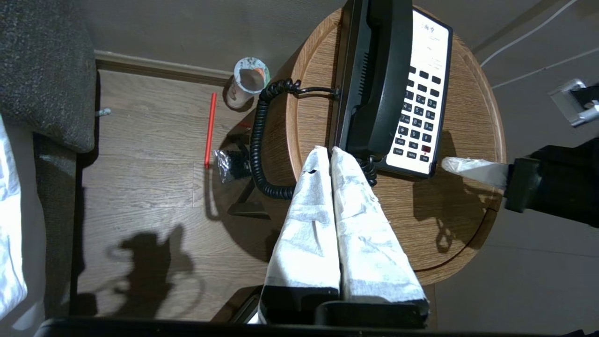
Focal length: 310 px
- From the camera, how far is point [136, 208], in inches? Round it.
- 31 inches, roughly.
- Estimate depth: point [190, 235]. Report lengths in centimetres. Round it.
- Looks like 85 centimetres.
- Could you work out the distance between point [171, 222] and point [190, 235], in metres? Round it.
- Around 0.06 metres, point to point.
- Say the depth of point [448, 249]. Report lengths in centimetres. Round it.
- Somewhere near 44 centimetres.
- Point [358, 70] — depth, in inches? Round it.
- It's 13 inches away.
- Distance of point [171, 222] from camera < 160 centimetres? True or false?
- true
